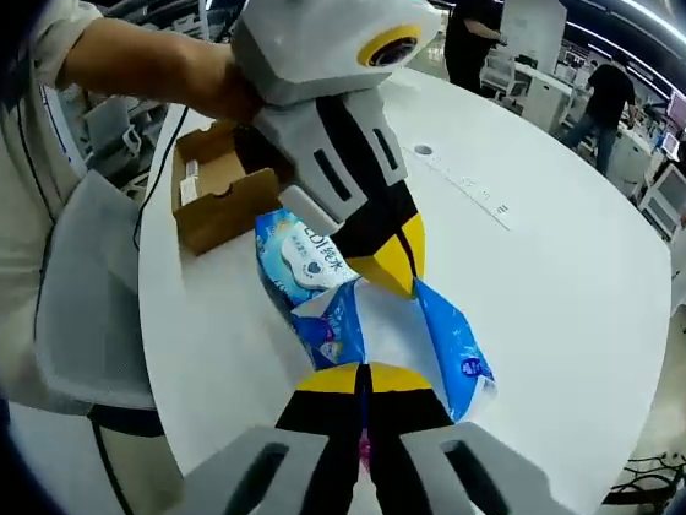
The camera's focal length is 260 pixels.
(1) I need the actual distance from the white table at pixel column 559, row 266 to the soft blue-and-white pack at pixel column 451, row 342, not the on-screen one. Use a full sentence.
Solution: Taking depth into account, the white table at pixel column 559, row 266 and the soft blue-and-white pack at pixel column 451, row 342 are 0.329 meters apart.
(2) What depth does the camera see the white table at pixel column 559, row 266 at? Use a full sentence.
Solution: The depth of the white table at pixel column 559, row 266 is 0.304 meters.
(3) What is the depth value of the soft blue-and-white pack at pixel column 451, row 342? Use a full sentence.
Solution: The camera depth at the soft blue-and-white pack at pixel column 451, row 342 is 0.134 meters.
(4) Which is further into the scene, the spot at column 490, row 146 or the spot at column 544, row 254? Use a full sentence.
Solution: Of the spot at column 490, row 146 and the spot at column 544, row 254, the more distant from the viewpoint is the spot at column 490, row 146.
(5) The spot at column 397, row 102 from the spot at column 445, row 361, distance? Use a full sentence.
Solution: As the crow flies, the spot at column 397, row 102 to the spot at column 445, row 361 is 0.780 meters.
